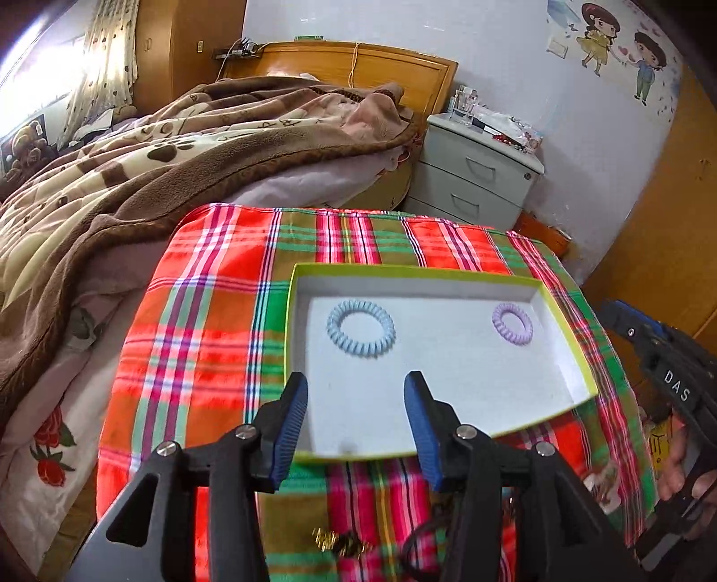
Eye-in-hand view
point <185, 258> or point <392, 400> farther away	point <185, 258>
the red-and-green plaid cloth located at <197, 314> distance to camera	0.207 m
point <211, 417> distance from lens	0.159 m
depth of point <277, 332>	0.214 m
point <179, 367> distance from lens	0.175 m
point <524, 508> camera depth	0.050 m
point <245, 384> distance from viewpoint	0.181 m
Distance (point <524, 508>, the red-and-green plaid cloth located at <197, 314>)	0.244 m
